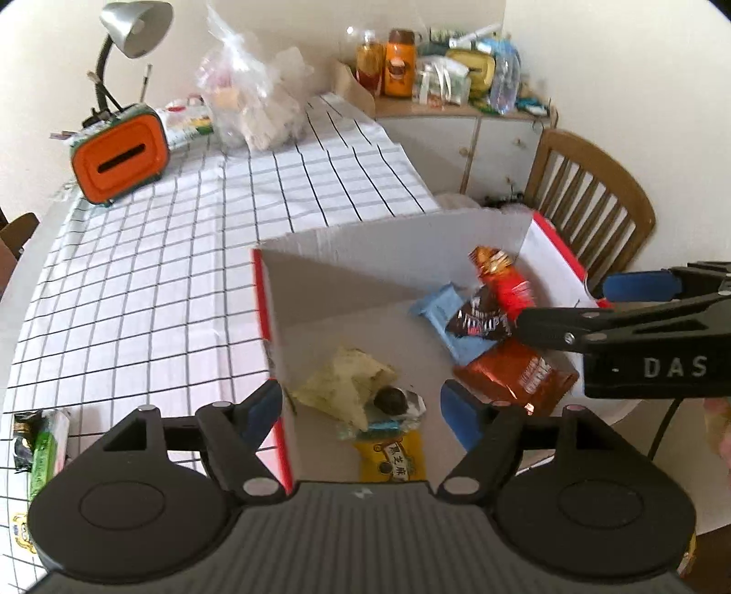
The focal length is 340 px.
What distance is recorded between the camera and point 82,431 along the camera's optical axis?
0.251 m

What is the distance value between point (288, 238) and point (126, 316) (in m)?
0.250

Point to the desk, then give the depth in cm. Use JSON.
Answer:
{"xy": [151, 256], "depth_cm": 41.4}

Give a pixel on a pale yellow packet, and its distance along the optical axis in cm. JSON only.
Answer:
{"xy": [347, 382], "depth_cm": 26.0}

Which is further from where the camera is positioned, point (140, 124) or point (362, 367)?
point (140, 124)

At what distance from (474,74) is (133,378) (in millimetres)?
1056

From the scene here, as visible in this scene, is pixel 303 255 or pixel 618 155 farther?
pixel 618 155

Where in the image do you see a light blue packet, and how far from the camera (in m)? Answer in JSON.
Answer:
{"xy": [441, 309], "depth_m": 0.337}

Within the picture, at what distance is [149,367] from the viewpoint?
308mm

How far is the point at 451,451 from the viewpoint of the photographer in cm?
27.0

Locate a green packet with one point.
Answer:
(44,453)

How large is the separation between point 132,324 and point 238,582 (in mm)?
401

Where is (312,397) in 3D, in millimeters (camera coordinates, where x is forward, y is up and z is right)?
(264, -75, -40)

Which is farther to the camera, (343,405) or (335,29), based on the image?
(335,29)

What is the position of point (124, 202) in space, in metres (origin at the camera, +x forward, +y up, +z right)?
(0.502, 0.189, -0.443)

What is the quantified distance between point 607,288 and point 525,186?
943 mm

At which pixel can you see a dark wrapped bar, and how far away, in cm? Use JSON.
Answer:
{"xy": [480, 320], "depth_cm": 29.4}

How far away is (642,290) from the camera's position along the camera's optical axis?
0.528 feet

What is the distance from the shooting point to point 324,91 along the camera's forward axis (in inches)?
34.32

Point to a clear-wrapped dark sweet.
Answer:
[395, 402]

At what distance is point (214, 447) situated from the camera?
71mm

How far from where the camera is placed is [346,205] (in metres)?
0.486

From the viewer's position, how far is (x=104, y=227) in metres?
0.460
